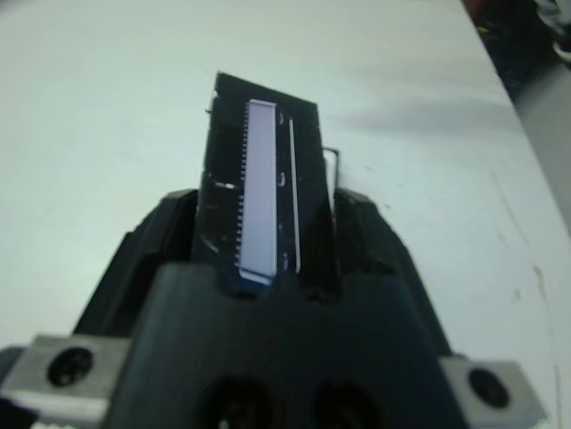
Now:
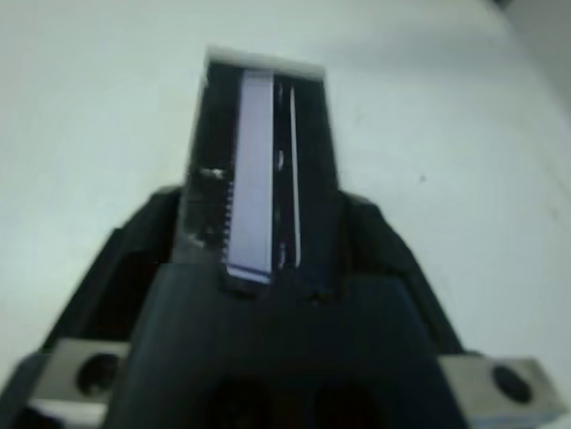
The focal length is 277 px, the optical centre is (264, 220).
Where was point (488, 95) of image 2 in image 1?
[478, 157]
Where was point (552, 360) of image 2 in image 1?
[477, 313]
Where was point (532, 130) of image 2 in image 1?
[510, 182]
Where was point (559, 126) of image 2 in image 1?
[539, 180]
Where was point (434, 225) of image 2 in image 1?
[410, 230]
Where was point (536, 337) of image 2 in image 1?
[467, 298]
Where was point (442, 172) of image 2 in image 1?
[424, 203]
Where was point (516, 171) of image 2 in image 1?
[483, 207]
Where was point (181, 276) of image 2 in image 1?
on the gripper
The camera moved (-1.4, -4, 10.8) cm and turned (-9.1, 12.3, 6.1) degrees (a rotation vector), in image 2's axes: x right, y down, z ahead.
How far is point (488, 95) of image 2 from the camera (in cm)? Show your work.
Same point in image 1: (478, 157)
Lens distortion: small
With the camera's turn undone = (478, 157) rotated by (9.1, -12.3, -6.1) degrees = (394, 102)
Shift in x = 394 − 488 = -94 px
Pixels from centre = 394 − 264 = 130 px
Depth = (focal length × move right − pixels from centre × move ahead) / shift = (277 × (-1.4) − 130 × 10.8) / (-94) = (-387.8 − 1404) / (-94) = -1791.8 / (-94) = 19.1 cm
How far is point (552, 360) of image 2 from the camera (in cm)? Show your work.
Same point in image 1: (477, 313)
Lens distortion: too large to triangulate
Depth ≈ 10.7 cm
